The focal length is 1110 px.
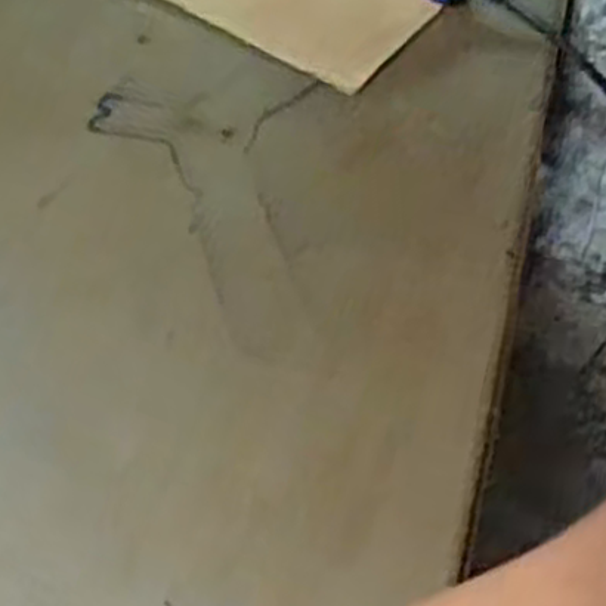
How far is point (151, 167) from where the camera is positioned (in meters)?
0.467

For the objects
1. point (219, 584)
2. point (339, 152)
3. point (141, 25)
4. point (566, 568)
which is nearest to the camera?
point (566, 568)

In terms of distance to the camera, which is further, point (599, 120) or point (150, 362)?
point (599, 120)

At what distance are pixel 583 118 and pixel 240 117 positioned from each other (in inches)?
7.77

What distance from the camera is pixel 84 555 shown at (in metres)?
0.371

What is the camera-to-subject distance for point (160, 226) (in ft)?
1.470

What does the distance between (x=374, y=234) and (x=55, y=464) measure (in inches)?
6.26

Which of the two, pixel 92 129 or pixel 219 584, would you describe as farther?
pixel 92 129

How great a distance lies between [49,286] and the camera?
1.423ft

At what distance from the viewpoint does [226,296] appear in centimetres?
43.1

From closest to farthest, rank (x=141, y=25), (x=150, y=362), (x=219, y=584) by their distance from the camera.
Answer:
(x=219, y=584) < (x=150, y=362) < (x=141, y=25)

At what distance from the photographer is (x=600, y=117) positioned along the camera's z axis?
0.569 metres

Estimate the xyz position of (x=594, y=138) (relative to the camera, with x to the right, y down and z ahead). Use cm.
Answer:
(15.3, -8.6, 57.8)

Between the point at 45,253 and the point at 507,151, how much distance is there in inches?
7.86

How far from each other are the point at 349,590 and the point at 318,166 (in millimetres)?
184

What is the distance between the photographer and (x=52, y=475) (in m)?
0.387

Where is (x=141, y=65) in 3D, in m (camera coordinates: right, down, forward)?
(-0.078, -0.114, 0.527)

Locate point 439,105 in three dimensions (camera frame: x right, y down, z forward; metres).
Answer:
(0.060, -0.087, 0.487)

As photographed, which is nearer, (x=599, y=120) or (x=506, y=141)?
(x=506, y=141)

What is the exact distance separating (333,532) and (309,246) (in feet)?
0.408

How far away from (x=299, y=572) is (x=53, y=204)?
7.39 inches

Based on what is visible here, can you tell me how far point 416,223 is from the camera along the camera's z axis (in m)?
0.459

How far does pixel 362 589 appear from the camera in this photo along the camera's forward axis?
367mm
